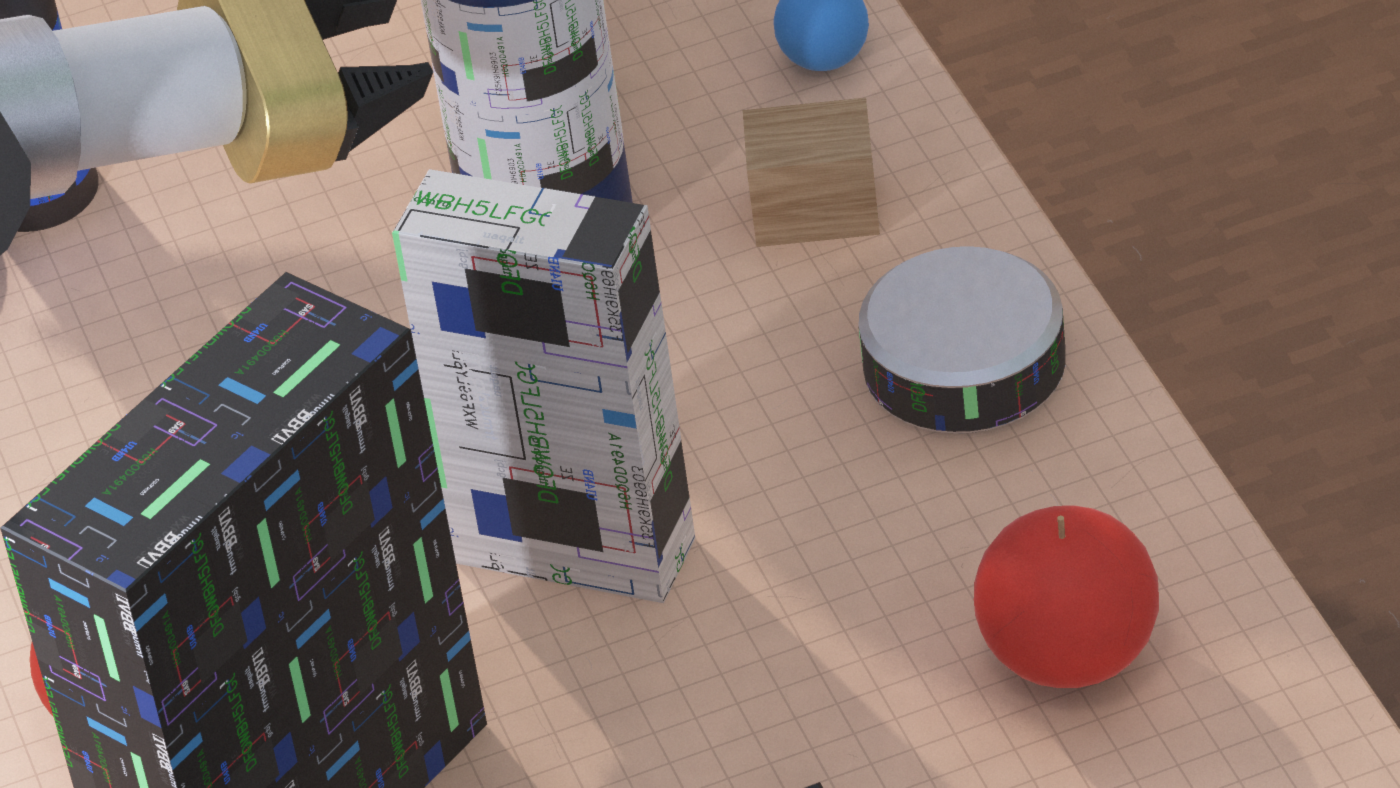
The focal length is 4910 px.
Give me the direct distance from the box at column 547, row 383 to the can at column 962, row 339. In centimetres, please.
roughly 20cm
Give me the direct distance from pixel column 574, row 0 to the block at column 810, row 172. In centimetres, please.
roughly 13cm
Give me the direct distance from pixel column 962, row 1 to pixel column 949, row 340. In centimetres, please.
roughly 128cm
